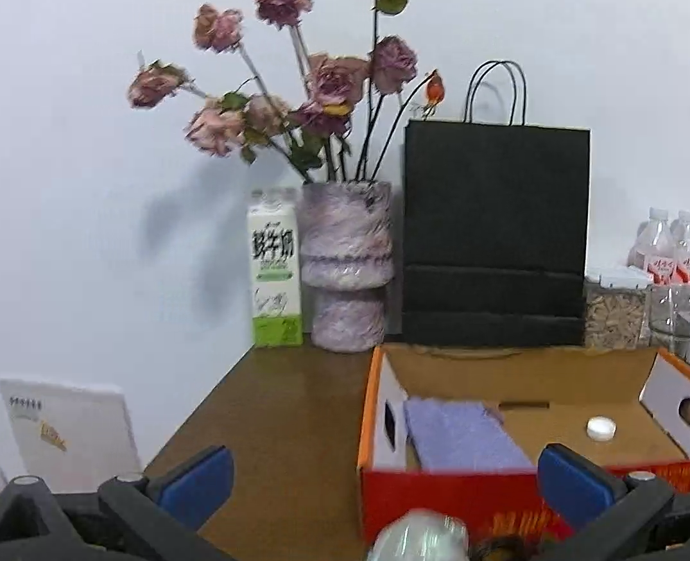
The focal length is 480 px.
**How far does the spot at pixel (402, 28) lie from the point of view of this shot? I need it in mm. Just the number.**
689

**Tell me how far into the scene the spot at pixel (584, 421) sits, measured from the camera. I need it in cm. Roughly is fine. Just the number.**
45

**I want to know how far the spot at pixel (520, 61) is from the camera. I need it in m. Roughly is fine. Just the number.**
0.67

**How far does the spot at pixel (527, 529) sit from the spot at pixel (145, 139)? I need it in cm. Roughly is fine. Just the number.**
84

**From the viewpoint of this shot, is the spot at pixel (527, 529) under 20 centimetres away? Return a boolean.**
False

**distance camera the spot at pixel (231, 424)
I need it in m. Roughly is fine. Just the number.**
0.49

